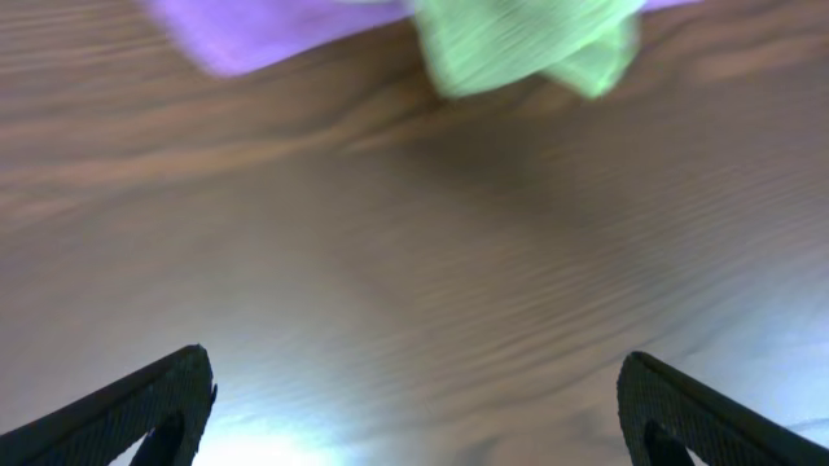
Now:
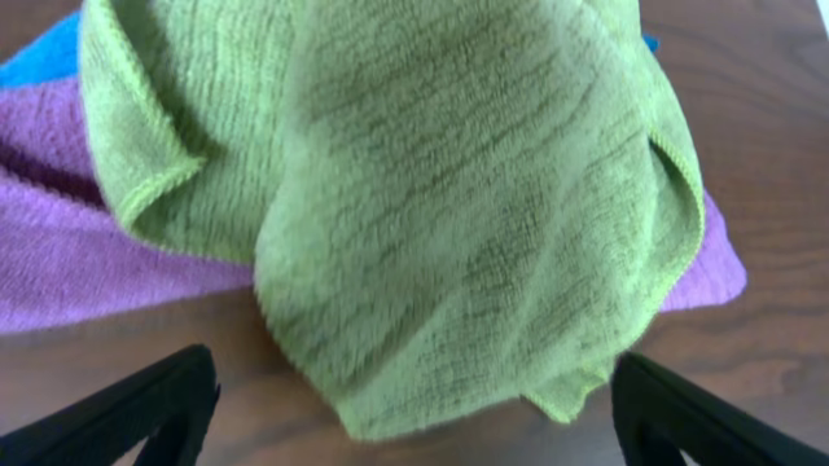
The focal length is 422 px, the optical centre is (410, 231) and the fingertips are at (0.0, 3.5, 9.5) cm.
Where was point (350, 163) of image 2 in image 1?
out of view
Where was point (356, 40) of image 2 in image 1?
out of view
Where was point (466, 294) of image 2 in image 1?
out of view
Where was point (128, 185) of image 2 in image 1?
out of view
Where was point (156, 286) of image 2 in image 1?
[315, 32]
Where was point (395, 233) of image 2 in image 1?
out of view
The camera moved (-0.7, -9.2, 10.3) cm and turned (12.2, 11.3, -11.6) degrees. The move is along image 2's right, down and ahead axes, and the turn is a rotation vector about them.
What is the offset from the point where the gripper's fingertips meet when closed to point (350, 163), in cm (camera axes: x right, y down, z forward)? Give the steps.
Same point in image 1: out of view, so can't triangulate
Depth ~ 10.6 cm
Right of the camera = (x - centre x) * depth / focal length = (350 - 410) * 10.6 / 422 = -1.5 cm
Down from the camera = (y - centre y) * depth / focal length = (163 - 231) * 10.6 / 422 = -1.7 cm
From the fingertips = (right, down, depth) - fingertips = (-1.5, -1.7, 10.6) - (0.0, 3.5, 9.5) = (-1.5, -5.2, 1.1) cm
If I closed now, would that point be between the fingertips? no
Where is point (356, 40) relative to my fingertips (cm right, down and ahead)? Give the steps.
Same point in image 1: out of view, so can't triangulate
Depth ~ 10.4 cm
Right of the camera = (x - centre x) * depth / focal length = (356 - 410) * 10.4 / 422 = -1.3 cm
Down from the camera = (y - centre y) * depth / focal length = (40 - 231) * 10.4 / 422 = -4.7 cm
From the fingertips = (right, down, depth) - fingertips = (-1.3, -4.7, 10.4) - (0.0, 3.5, 9.5) = (-1.3, -8.2, 0.9) cm
If I closed now, would that point be between the fingertips? no
